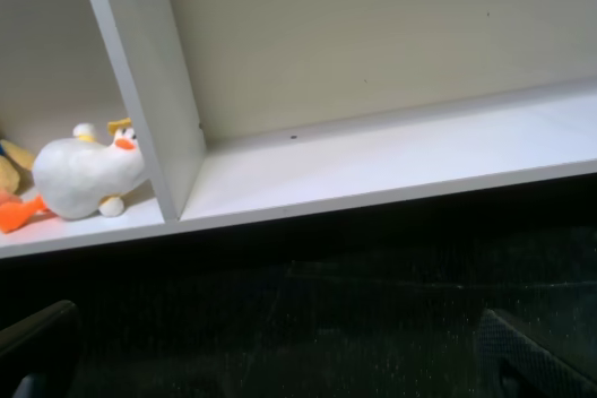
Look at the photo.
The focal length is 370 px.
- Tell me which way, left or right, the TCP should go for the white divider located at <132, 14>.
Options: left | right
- left
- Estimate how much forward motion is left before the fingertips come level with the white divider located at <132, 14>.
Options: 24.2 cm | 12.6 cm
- 24.2 cm
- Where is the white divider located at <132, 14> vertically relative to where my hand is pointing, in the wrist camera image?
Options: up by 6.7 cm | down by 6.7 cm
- up by 6.7 cm
